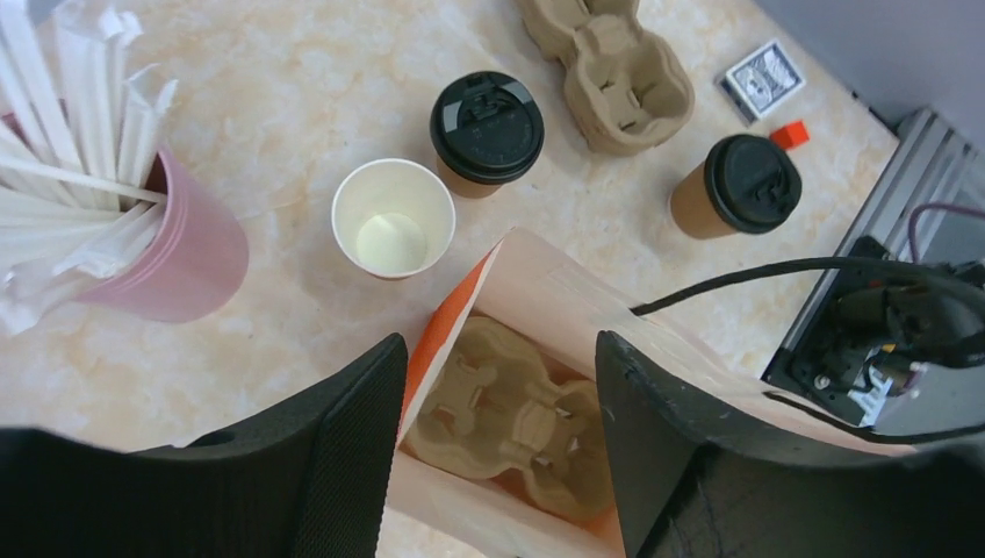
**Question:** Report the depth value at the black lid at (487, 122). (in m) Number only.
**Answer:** 0.382

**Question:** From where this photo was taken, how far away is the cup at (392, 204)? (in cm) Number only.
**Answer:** 43.3

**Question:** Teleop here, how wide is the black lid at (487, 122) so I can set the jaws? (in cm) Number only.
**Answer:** 8.6

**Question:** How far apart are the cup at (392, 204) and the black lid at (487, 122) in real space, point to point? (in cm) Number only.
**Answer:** 11.2

